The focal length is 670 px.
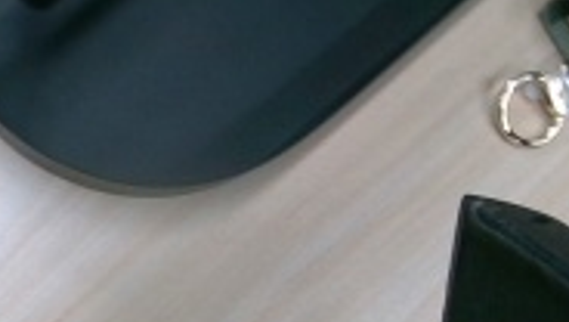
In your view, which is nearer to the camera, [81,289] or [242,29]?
[81,289]

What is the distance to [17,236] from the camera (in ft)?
0.699

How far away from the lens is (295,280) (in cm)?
24.5

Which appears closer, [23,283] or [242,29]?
[23,283]

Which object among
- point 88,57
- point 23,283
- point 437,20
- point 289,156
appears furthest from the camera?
point 437,20

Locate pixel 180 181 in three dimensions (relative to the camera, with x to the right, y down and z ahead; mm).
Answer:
(-37, 7, 234)

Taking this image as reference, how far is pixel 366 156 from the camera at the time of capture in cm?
26.3

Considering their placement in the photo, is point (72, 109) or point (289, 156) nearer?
point (72, 109)

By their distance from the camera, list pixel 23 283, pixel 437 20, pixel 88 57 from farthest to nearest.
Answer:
pixel 437 20, pixel 88 57, pixel 23 283

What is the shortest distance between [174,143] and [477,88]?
4.89 inches

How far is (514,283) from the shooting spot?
3.52 inches

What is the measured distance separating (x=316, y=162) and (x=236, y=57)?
49 mm

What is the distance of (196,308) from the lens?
23.1 centimetres

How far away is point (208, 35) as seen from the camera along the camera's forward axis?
249 mm

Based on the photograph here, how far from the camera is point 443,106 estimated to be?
278mm

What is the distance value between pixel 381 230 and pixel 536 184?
68mm

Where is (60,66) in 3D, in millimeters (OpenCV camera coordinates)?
(-78, -33, 227)

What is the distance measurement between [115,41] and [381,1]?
4.15 inches

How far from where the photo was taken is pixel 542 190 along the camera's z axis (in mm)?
287

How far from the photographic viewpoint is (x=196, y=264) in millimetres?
233

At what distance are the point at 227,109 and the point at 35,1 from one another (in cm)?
7.7

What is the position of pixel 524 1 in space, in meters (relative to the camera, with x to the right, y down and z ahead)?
(0.094, -0.064, 0.300)
